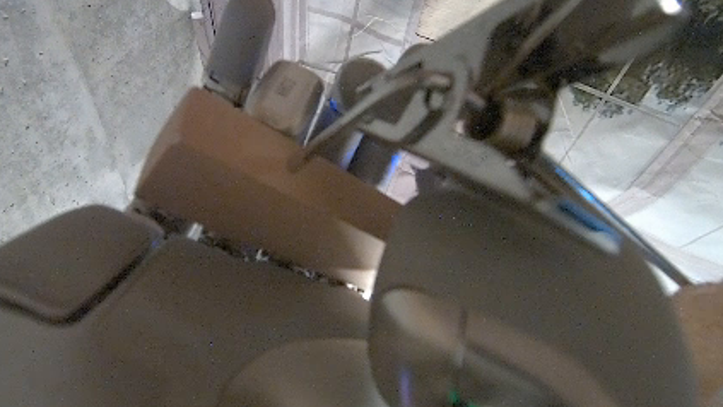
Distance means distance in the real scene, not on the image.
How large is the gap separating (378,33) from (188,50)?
505 mm

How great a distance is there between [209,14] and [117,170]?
0.361 m

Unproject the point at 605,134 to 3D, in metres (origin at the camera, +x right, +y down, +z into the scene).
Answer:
(0.306, -0.084, 0.538)

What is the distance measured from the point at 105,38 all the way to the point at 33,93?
0.153 metres

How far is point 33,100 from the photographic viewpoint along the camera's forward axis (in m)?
0.480

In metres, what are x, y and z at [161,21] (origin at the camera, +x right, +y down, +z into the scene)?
(-0.405, -0.341, 0.697)

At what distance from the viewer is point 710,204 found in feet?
1.789

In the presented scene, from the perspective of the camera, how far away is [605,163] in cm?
55.5

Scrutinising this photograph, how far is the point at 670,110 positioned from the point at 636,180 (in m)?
0.090

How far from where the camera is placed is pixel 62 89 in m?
0.524

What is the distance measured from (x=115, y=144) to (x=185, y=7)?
0.315m

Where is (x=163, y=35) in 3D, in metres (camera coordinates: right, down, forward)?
(-0.412, -0.324, 0.718)

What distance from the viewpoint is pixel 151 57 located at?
2.325 feet

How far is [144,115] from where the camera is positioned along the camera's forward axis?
758 millimetres

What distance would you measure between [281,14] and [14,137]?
44.7cm

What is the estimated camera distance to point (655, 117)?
0.508 meters

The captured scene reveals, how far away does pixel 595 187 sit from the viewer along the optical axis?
578 millimetres

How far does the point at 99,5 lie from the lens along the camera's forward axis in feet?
1.761
